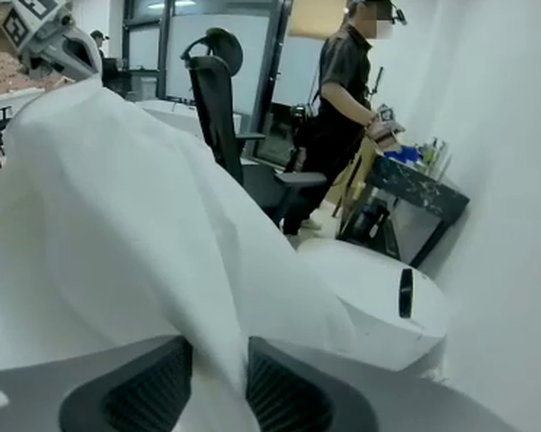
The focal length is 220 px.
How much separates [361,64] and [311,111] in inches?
13.79

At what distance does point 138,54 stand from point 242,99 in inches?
80.75

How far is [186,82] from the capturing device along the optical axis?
274.1cm

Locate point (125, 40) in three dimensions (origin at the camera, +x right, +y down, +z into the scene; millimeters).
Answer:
(-2209, -3016, 2575)

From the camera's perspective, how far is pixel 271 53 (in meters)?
2.291

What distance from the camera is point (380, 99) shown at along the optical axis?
180.8 centimetres

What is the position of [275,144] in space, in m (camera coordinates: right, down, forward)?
(0.085, -0.965, 2.943)

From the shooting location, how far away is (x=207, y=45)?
2.237ft

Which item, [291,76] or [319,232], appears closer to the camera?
[319,232]

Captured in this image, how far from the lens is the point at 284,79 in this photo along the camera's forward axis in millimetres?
2443

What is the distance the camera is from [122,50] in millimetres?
2655

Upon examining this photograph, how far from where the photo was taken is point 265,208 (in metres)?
0.978

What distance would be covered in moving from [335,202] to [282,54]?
1.829m

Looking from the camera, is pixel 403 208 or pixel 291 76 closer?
pixel 403 208

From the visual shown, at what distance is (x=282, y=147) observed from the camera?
115.37 inches

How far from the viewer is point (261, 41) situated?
2.259 meters

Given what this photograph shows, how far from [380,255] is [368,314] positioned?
1.231 ft

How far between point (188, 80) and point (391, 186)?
9.914ft

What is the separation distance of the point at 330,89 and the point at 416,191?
596mm

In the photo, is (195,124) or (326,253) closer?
(326,253)

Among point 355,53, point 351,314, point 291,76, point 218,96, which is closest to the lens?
point 218,96

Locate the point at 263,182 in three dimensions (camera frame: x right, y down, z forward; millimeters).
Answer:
(-33, -181, 1184)

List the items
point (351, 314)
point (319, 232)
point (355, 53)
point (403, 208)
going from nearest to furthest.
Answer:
point (351, 314) → point (355, 53) → point (403, 208) → point (319, 232)
